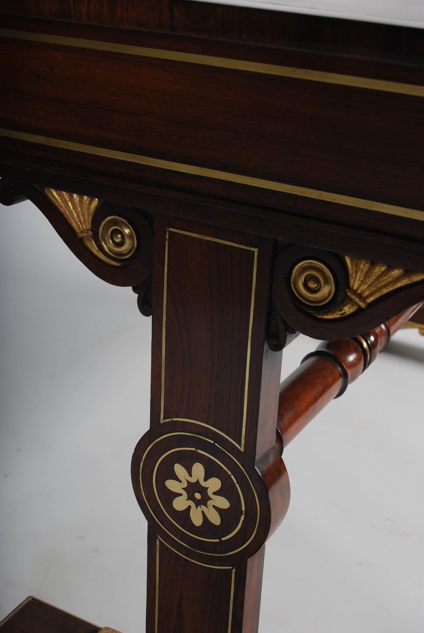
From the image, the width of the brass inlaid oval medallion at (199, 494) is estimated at 10.4 cm.
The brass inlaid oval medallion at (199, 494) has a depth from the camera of 78.4 cm.
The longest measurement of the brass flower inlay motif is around 5.2 cm.
